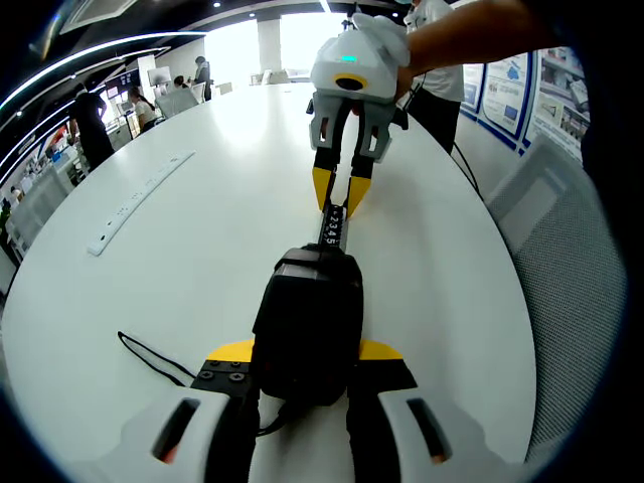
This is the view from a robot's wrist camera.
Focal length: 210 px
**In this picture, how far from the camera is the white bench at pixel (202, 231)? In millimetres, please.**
Approximately 218 millimetres

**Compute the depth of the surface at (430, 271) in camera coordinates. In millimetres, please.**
Approximately 186 millimetres

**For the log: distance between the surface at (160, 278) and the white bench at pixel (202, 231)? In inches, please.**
Approximately 2.8 inches

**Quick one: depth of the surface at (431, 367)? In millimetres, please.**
Approximately 125 millimetres

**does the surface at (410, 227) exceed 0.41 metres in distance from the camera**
No

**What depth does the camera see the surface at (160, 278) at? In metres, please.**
Approximately 0.174 metres

